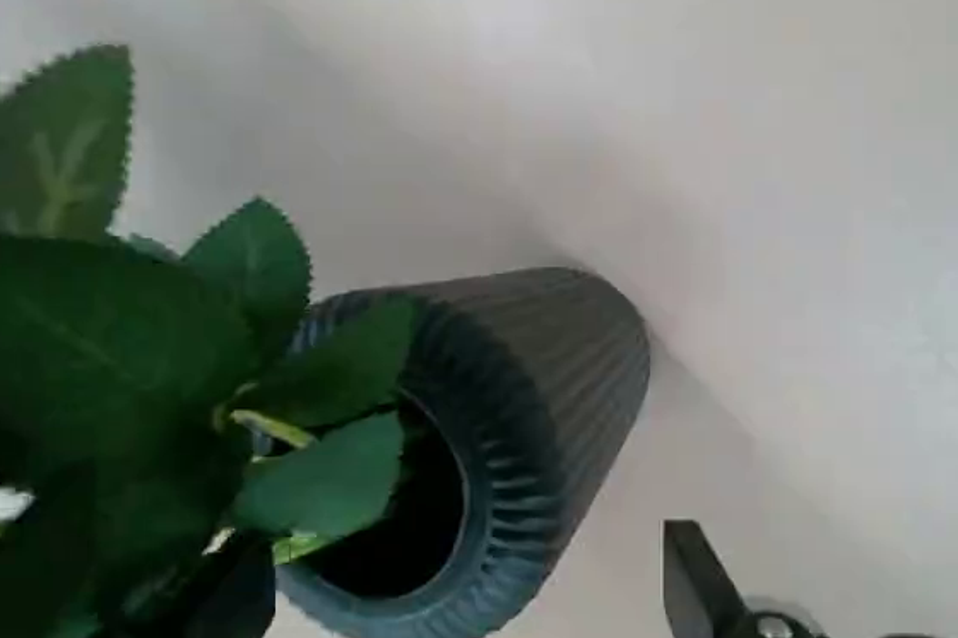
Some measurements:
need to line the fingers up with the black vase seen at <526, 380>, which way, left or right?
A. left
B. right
B
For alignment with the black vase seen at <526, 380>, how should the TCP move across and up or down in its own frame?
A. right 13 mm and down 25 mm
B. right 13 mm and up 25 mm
B
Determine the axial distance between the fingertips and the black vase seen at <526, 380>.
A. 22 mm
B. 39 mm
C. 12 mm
B
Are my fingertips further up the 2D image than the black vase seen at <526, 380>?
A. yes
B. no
B
